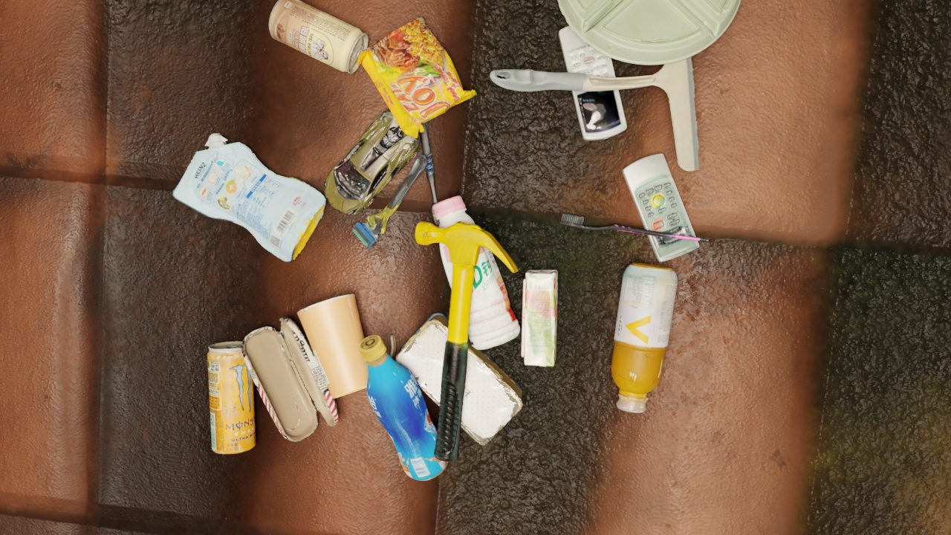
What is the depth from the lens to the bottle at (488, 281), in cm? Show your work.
Edges: (446, 199), (499, 345)
True size parallel to the image plane ≈ 20.2 cm
Size in the image = √((499 - 446)² + (345 - 199)²) = 155 px
Focal length ≈ 680 px
Distance from the camera = focal length · true size / size in the image = 680 · 20.2 / 155 = 88.6 cm
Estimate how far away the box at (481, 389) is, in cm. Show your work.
Edges: (413, 334), (507, 423)
True size parallel to the image plane ≈ 17.3 cm
Size in the image = √((507 - 413)² + (423 - 334)²) = 129 px
Distance from the camera = focal length · true size / size in the image = 680 · 17.3 / 129 = 91.2 cm
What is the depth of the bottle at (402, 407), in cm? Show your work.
Edges: (365, 337), (436, 477)
True size parallel to the image plane ≈ 19.9 cm
Size in the image = √((436 - 365)² + (477 - 337)²) = 157 px
Distance from the camera = focal length · true size / size in the image = 680 · 19.9 / 157 = 86.2 cm
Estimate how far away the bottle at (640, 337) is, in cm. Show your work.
Edges: (652, 264), (630, 413)
True size parallel to the image plane ≈ 19.2 cm
Size in the image = √((652 - 630)² + (413 - 264)²) = 151 px
Distance from the camera = focal length · true size / size in the image = 680 · 19.2 / 151 = 86.5 cm
